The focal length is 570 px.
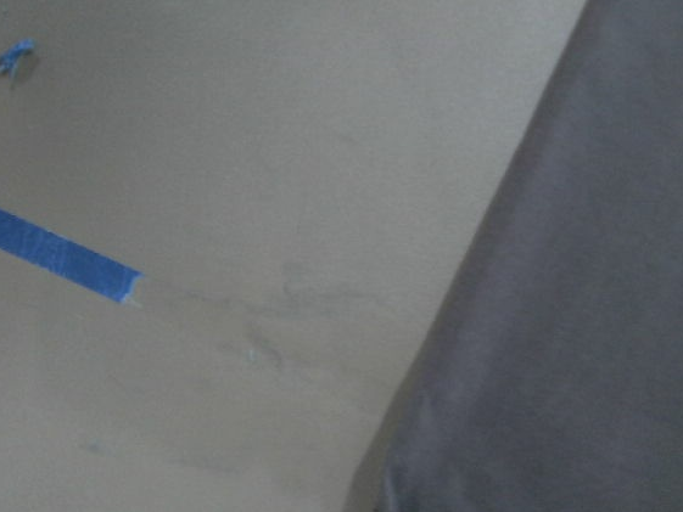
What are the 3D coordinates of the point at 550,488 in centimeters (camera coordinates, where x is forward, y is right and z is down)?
(16.1, 6.0, 6.7)

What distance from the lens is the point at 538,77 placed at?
16.7cm

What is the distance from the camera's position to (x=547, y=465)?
16.2 centimetres

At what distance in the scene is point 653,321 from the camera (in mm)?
164

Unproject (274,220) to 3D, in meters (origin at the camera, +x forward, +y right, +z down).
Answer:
(0.163, -0.019, -0.010)

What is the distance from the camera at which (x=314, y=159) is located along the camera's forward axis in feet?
0.537

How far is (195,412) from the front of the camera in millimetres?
159

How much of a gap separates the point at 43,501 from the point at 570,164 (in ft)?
0.584

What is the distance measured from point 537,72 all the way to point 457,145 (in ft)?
0.106

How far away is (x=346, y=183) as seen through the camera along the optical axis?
164mm

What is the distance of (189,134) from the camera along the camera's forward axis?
16.3 centimetres

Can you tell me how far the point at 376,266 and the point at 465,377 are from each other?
4.1 centimetres

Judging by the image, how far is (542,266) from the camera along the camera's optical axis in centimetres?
16.4

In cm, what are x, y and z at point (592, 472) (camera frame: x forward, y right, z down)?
(16.2, 7.2, 6.3)

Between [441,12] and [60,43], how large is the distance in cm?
11.0

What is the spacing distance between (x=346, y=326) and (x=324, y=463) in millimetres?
39

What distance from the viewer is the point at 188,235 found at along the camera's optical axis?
162 mm

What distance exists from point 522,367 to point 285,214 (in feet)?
0.267
